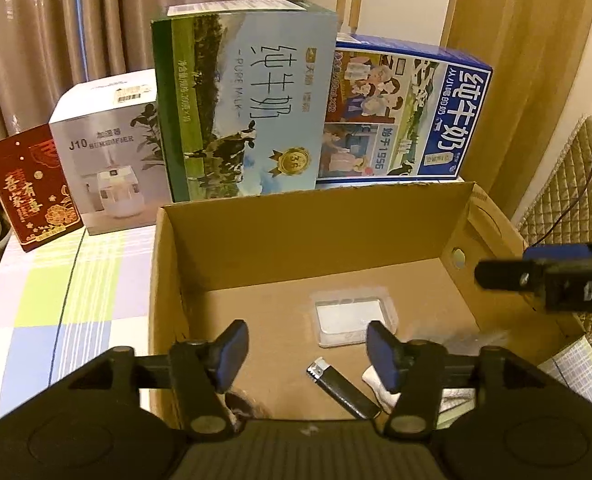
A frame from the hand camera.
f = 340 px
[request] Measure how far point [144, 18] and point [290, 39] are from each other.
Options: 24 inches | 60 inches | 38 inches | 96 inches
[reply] 38 inches
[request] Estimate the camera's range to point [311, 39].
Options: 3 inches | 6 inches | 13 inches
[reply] 13 inches
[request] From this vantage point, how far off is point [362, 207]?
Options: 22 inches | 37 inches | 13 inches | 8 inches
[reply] 13 inches
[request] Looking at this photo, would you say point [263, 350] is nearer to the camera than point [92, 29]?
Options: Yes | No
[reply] Yes
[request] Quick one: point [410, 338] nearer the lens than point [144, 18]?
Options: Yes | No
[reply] Yes
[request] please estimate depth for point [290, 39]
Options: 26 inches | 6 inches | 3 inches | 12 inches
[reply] 12 inches
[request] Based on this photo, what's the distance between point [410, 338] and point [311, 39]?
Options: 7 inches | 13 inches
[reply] 13 inches
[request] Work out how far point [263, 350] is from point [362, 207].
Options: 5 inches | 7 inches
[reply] 7 inches
